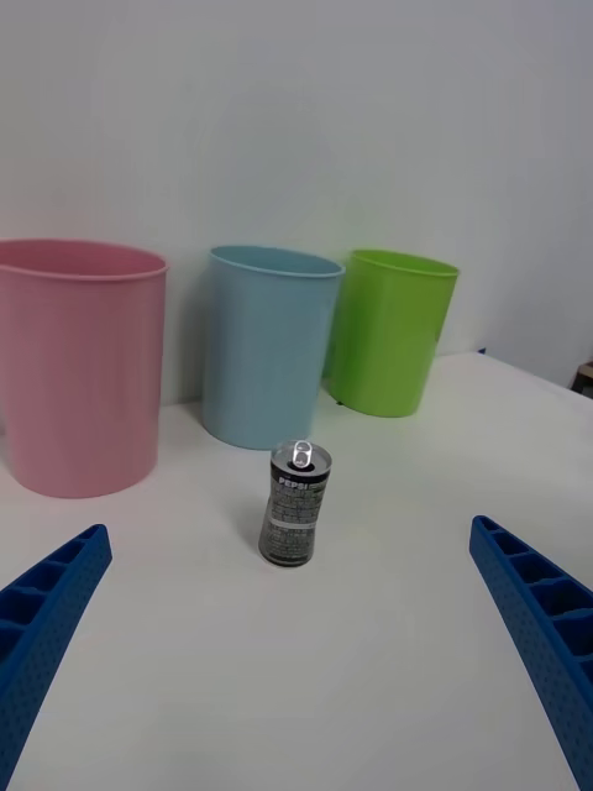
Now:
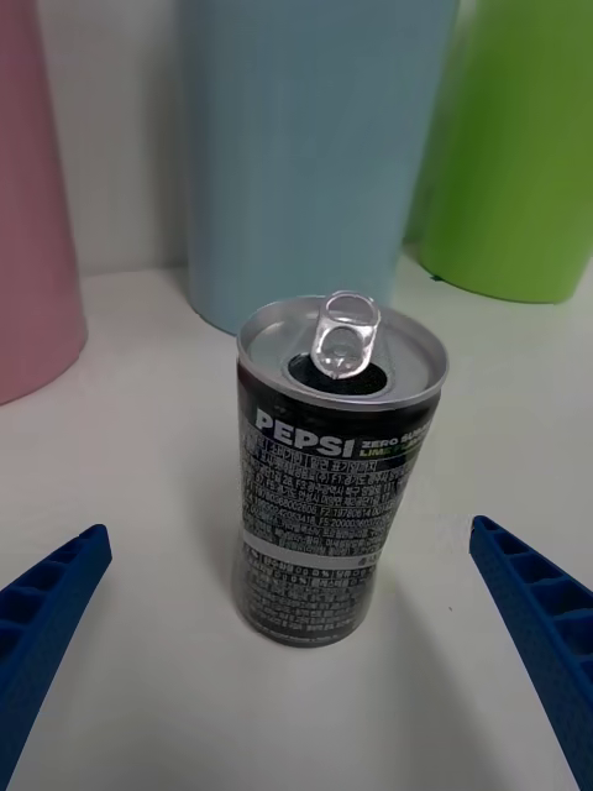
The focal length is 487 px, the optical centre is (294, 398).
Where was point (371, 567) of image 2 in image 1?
[313, 529]
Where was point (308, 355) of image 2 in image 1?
[291, 460]
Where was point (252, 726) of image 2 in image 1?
[276, 587]
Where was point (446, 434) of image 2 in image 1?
[343, 490]
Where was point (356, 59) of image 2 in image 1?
[295, 329]
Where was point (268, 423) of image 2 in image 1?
[283, 480]
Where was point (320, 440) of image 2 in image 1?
[298, 484]
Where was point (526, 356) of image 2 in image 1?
[386, 449]
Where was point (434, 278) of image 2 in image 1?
[338, 403]
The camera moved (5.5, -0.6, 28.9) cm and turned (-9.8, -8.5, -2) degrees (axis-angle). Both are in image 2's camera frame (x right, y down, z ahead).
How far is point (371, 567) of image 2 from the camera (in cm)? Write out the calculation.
In image 1: (313, 529)
Lens distortion: small
With the camera's turn undone = (313, 529) rotated by (9.8, 8.5, 2) degrees = (382, 446)
Disparity in y = 446 − 567 = -121 px
Pixels from centre = 446 − 398 = 48 px
Depth = (focal length × move down − pixels from centre × move ahead) ÷ disparity = (487 × (-0.6) − 48 × 28.9) ÷ (-121) = (-292.2 − 1387.2) ÷ (-121) = -1679.4 ÷ (-121) = 13.9 cm
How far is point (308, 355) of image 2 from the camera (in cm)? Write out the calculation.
In image 1: (291, 460)
Lens distortion: small
With the camera's turn undone = (291, 460) rotated by (9.8, 8.5, 2) degrees = (363, 378)
Disparity in x = 363 − 308 = 55 px
Pixels from centre = 363 − 294 = 69 px
Depth = (focal length × move right − pixels from centre × move ahead) ÷ disparity = (487 × 5.5 − 69 × 28.9) ÷ 55 = (2678.5 − 1994.1) ÷ 55 = 684.4 ÷ 55 = 12.4 cm
